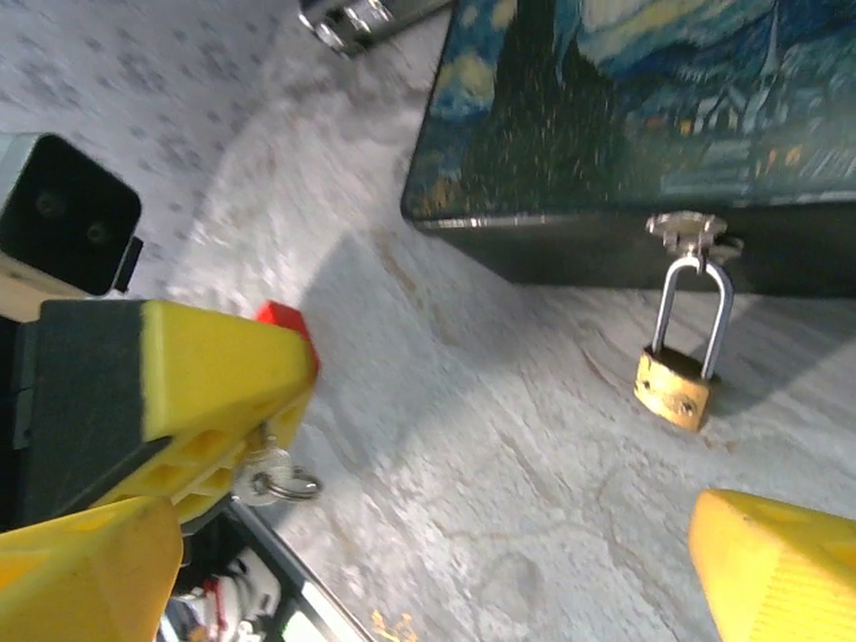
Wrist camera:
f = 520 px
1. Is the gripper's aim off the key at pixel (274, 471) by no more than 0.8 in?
no
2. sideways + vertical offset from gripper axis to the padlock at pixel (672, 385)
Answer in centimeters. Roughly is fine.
right: 9 cm, down: 4 cm
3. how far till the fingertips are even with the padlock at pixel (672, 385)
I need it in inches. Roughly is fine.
about 4 in
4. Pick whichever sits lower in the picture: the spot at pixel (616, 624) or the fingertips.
the spot at pixel (616, 624)
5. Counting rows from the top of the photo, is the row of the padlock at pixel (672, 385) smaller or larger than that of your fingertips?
smaller
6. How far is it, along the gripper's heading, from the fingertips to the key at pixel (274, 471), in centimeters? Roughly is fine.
about 3 cm
